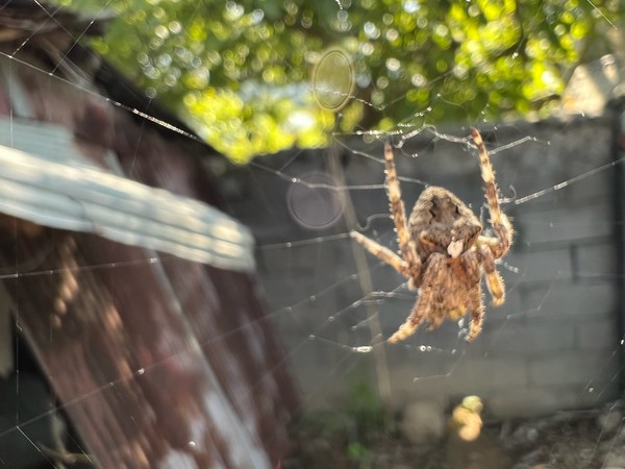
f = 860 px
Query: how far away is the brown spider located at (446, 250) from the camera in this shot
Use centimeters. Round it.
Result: 16cm from the camera.
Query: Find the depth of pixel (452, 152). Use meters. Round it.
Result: Close to 0.15m.
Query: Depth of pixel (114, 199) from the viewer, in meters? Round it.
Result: That's 0.15m.
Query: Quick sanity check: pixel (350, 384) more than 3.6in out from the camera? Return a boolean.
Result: True
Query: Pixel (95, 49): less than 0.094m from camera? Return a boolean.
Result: False
